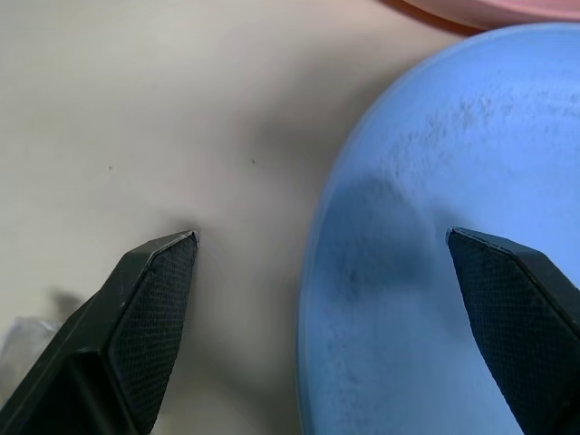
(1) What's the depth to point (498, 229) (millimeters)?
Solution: Point (498, 229) lies at roughly 114 mm from the camera.
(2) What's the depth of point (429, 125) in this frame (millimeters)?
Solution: Point (429, 125) lies at roughly 108 mm from the camera.
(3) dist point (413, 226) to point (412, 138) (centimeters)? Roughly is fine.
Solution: distance from point (413, 226) to point (412, 138) is roughly 3 cm
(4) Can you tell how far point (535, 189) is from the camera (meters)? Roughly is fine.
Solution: From the viewpoint of this photo, point (535, 189) is 0.12 m away.
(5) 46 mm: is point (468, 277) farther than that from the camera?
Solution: Yep
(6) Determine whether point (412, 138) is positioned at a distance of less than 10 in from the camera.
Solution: Yep
